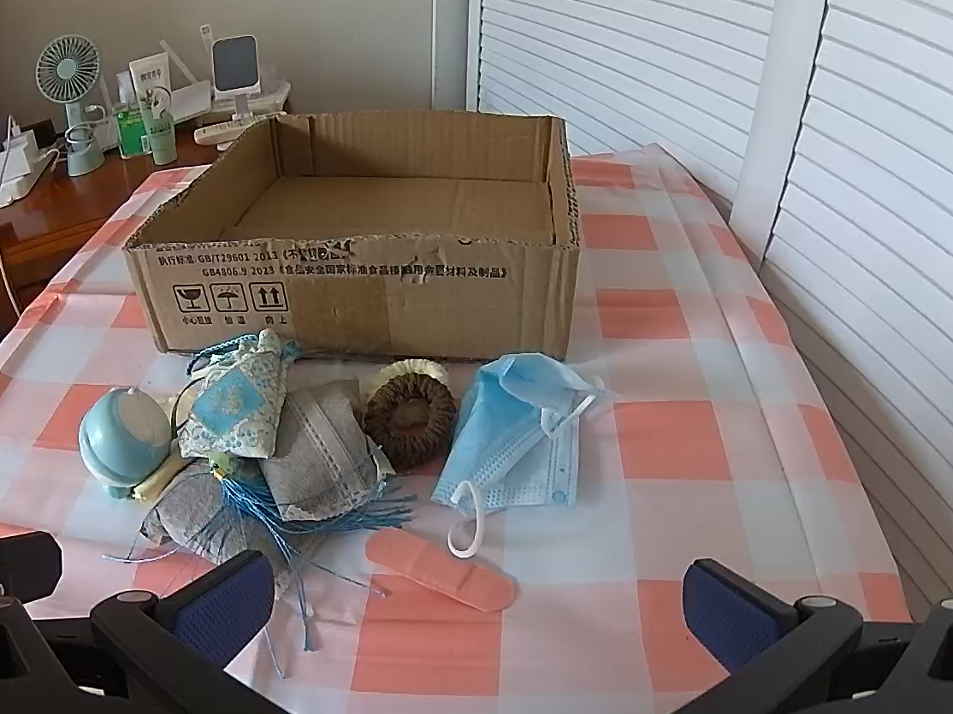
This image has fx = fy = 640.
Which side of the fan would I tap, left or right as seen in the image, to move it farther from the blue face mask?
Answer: right
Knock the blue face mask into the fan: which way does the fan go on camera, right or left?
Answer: left
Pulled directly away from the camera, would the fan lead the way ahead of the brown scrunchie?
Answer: yes
